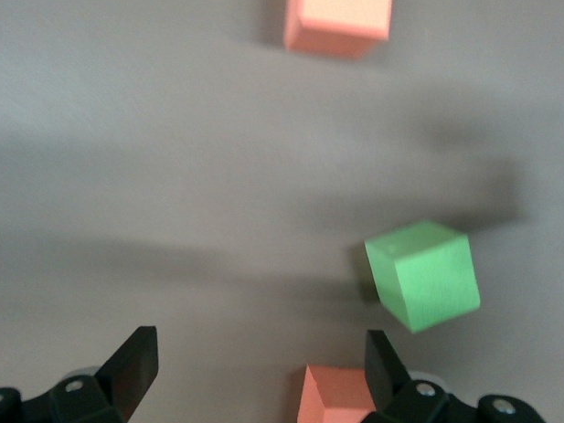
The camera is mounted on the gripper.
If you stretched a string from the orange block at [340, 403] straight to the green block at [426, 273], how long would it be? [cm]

about 12.1 cm

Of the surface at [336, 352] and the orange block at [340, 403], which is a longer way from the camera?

the surface at [336, 352]

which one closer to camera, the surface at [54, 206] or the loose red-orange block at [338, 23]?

the loose red-orange block at [338, 23]

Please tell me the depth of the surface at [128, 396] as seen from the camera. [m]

about 0.123 m

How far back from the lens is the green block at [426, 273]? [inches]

about 10.4 in

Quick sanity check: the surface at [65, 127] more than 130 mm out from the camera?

yes

